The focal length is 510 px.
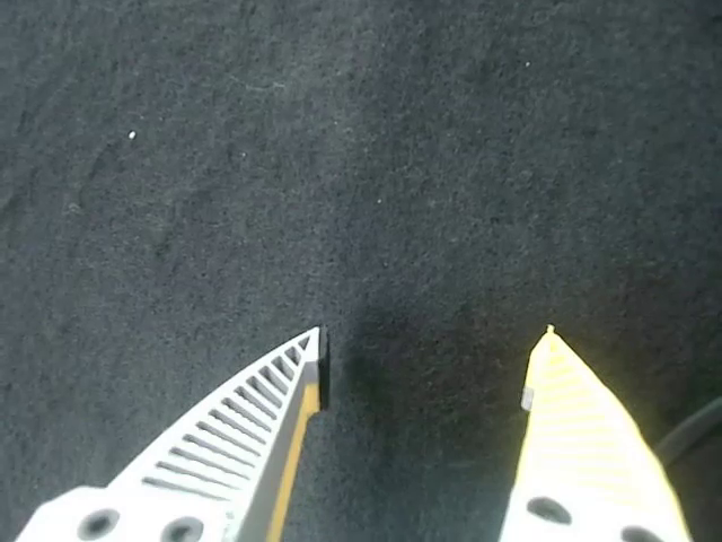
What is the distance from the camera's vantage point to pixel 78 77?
0.532ft

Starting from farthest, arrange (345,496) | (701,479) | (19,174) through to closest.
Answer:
(19,174), (345,496), (701,479)

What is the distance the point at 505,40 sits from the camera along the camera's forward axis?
12.8cm

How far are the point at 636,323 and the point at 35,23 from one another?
0.198m

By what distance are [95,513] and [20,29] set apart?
16.5 centimetres

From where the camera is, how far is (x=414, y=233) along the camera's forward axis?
0.132 metres

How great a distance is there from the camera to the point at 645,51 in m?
0.120

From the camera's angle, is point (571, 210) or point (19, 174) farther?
point (19, 174)

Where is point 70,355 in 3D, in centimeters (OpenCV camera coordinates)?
(-8.7, 2.8, 16.1)

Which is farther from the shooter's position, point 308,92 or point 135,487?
point 308,92

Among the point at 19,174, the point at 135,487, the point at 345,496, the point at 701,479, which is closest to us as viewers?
the point at 135,487

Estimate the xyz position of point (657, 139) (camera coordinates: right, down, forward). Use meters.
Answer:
(0.071, -0.029, 0.118)

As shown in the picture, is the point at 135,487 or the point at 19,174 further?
the point at 19,174

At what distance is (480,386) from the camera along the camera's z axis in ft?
0.418

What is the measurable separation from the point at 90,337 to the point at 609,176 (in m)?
0.152

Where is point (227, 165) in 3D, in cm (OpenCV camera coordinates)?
(-3.5, -2.8, 14.7)

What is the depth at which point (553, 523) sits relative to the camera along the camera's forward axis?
0.069 meters

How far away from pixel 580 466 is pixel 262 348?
0.288 ft

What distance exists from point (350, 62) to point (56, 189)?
0.331 ft

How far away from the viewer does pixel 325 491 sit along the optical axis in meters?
0.137

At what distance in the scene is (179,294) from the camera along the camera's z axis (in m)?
0.151

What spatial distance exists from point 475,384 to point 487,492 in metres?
0.026

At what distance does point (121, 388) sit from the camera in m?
0.156
